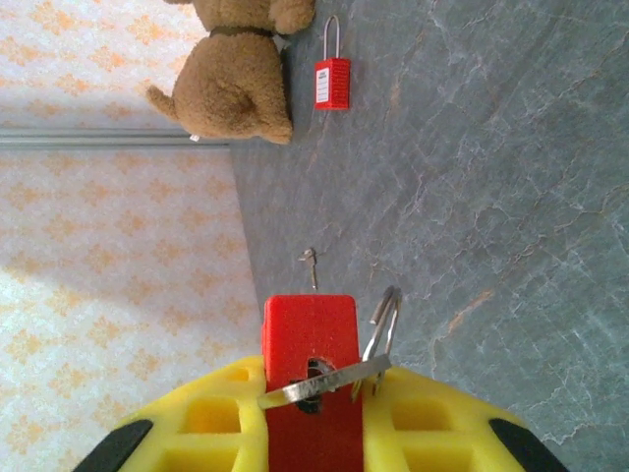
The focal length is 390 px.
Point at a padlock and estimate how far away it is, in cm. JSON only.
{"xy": [332, 71], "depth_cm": 35.5}
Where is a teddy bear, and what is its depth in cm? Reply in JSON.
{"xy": [228, 95], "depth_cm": 45.5}
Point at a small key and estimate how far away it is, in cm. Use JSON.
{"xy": [309, 256], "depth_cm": 48.1}
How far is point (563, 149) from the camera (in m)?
0.190
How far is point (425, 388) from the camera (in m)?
0.074
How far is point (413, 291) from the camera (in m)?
0.310
